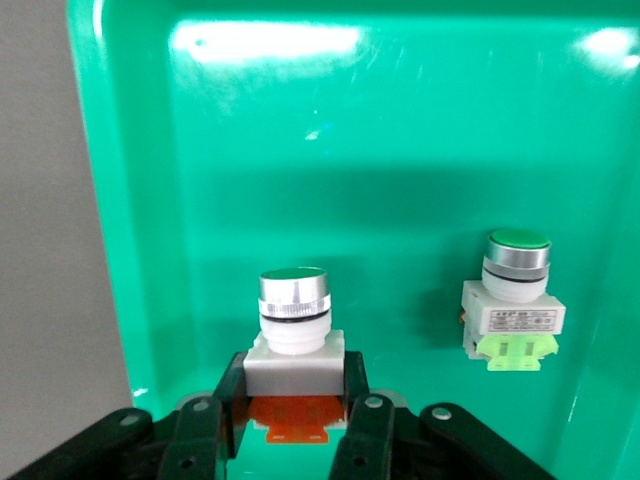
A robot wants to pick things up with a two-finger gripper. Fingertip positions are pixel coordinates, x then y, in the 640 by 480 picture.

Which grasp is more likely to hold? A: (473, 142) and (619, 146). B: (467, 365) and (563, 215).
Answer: B

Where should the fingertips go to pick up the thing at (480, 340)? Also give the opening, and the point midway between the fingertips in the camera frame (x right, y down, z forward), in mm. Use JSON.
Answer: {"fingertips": [[443, 290], [564, 291]], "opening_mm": 59, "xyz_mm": [88, 23, 188]}

